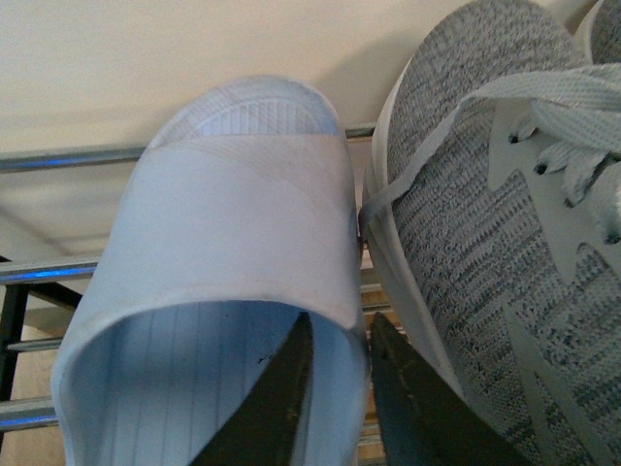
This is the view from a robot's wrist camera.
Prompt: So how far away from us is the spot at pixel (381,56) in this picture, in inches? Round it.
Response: 8in

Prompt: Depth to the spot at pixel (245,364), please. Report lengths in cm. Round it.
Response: 14cm

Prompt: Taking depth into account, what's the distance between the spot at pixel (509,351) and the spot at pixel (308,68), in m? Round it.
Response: 0.17m

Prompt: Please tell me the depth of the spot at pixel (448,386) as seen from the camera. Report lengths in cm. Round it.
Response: 7cm

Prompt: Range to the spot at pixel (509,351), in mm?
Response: 96mm

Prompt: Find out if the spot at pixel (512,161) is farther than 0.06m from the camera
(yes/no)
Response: yes

